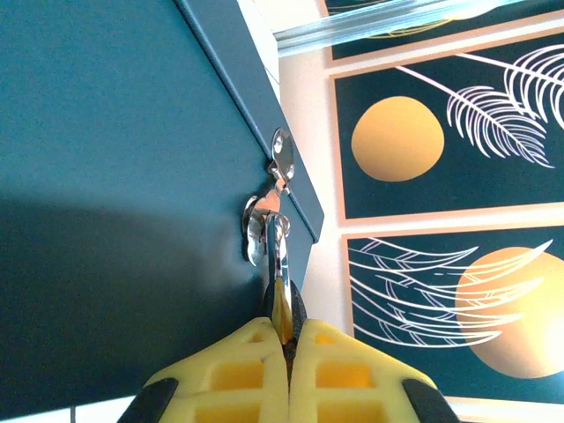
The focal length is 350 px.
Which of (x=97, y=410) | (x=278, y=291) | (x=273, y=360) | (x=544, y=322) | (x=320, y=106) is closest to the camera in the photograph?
(x=273, y=360)

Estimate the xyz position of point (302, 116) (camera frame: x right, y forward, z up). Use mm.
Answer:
(50, 776, 215)

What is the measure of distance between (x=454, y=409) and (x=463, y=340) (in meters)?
0.130

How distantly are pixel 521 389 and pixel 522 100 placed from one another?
1.721ft

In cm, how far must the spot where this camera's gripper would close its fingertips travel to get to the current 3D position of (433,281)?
65.8

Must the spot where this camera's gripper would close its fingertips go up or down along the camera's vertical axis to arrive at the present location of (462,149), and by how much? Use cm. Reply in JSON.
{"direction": "up", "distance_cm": 15.8}

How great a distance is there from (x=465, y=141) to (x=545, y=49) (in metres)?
0.210

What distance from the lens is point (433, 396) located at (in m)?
0.059

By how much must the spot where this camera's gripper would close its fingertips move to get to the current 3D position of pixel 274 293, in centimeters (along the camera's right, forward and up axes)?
(-0.3, 0.1, 1.3)

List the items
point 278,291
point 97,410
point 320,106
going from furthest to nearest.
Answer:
point 320,106, point 97,410, point 278,291

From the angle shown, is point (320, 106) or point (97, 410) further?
point (320, 106)

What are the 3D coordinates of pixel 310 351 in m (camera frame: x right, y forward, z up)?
(0.006, 0.074, -0.029)

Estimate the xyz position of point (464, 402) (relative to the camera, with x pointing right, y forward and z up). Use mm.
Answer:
(344, 644, -352)

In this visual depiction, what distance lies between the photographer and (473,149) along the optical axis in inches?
26.17

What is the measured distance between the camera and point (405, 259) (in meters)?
0.692

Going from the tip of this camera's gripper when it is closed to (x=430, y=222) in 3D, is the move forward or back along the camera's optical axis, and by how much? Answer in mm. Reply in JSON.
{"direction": "forward", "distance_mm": 588}

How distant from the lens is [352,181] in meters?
0.734

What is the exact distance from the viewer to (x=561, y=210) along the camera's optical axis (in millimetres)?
612

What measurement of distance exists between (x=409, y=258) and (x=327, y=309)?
0.197m

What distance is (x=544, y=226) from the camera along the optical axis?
62.0 cm

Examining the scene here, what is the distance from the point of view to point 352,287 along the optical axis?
720mm

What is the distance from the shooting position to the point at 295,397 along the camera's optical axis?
5.9cm

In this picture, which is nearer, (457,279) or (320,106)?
(457,279)

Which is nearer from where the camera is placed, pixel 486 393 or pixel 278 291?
pixel 278 291

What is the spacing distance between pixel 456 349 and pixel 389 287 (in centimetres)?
16.3

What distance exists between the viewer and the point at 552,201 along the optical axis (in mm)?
617

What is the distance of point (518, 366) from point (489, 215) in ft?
0.901
